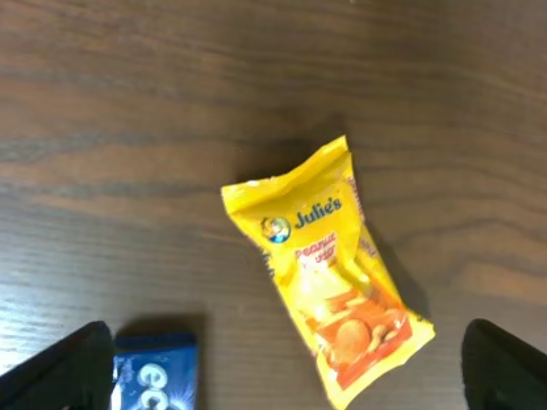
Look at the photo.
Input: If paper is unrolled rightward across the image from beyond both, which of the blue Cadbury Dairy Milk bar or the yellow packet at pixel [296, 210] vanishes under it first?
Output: The blue Cadbury Dairy Milk bar.
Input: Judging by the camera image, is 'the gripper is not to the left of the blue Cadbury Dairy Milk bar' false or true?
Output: True.
